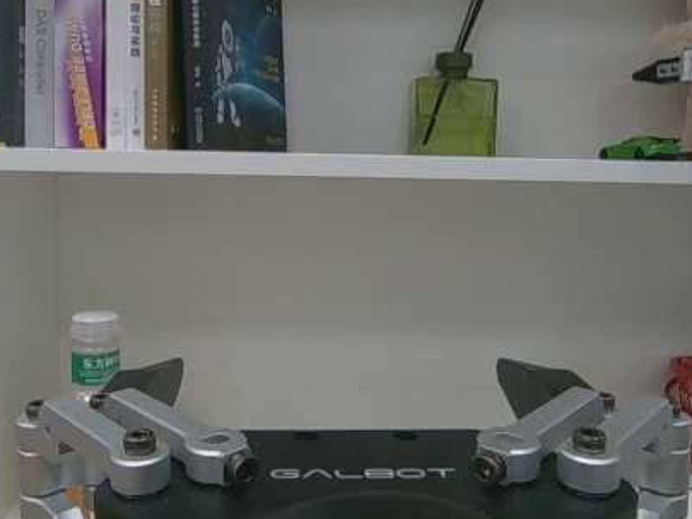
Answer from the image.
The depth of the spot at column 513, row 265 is 80.2 cm.
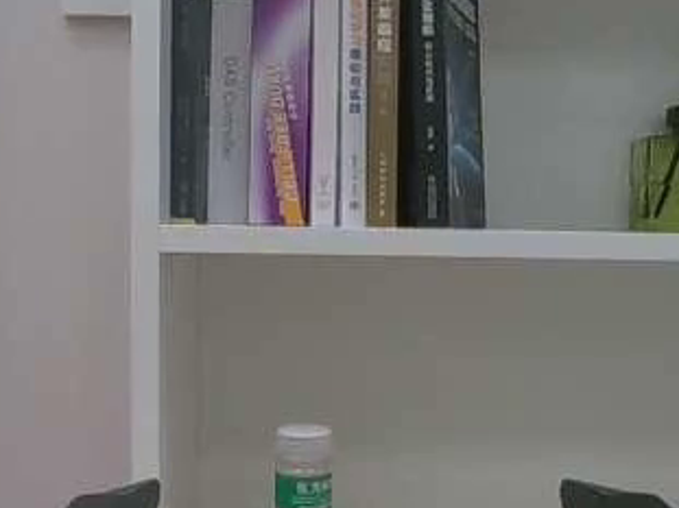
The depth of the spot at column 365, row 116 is 60.0 cm.
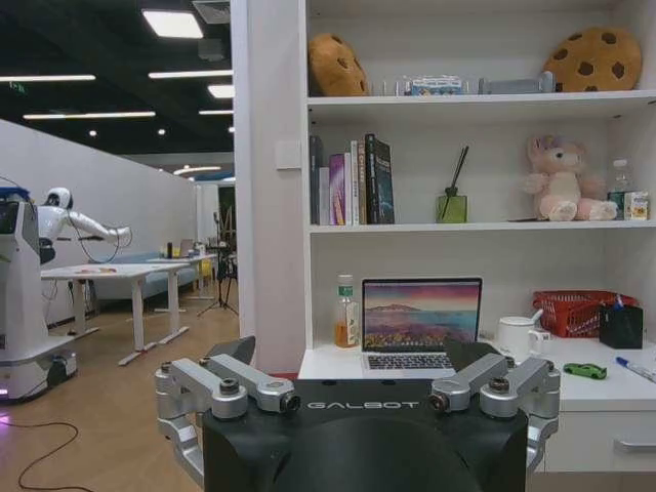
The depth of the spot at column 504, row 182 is 130.9 cm.
